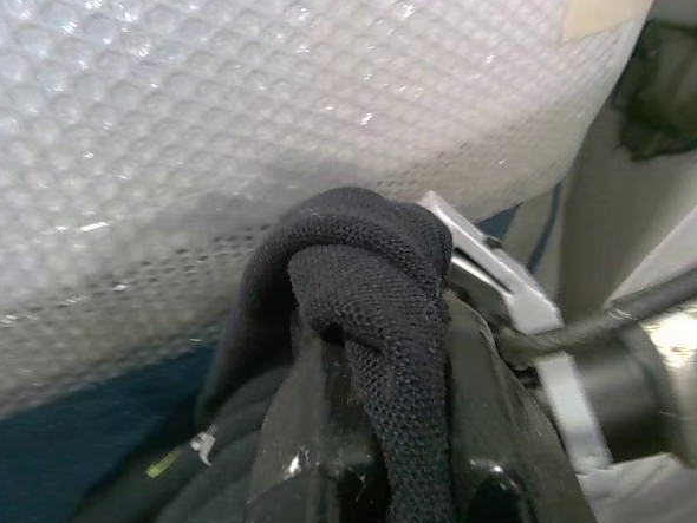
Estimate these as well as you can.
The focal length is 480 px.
Check which of pixel <193, 56> and pixel <383, 213> is farther from the camera. Tell me briefly.
Pixel <193, 56> is deeper.
For pixel <330, 350> and pixel <142, 400>, whose distance to the camera is larger? Tell me briefly.
Probably pixel <142, 400>.
hey which is further back, pixel <197, 149> or pixel <388, 275>
Tell me briefly.
Pixel <197, 149> lies farther out.
i need the depth for the bunched black knit garment at <367, 287>
Tell me briefly.
I'd say 2.8 in.
Tell me the distance from the viewpoint to pixel <360, 429>. Tell me briefly.
It's 2.4 in away.
How far is the bunched black knit garment at <367, 287> located from pixel <193, 56>? Tell me briefly.
4.8 in or so.
